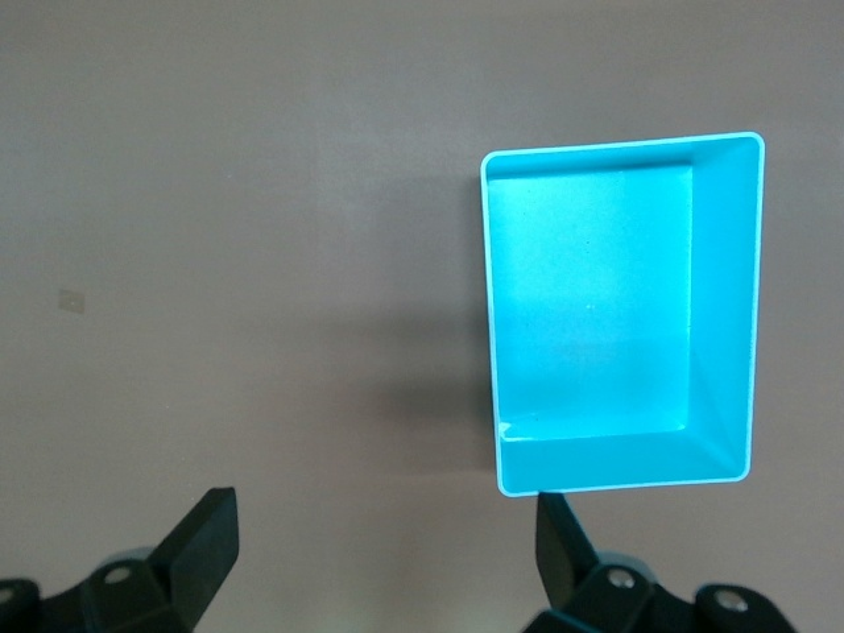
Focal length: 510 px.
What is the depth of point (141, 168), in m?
0.532
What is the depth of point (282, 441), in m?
0.586
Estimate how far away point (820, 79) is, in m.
0.510
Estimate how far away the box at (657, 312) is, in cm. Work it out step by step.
Physical size ≈ 25.2 cm
Edges: (489, 322), (757, 307)
Apparent size = sqrt((757 - 489)^2 + (322 - 307)^2) = 268 px
Distance from the camera = focal length * physical size / apparent size = 510 * 25.2 / 268 = 48.0 cm
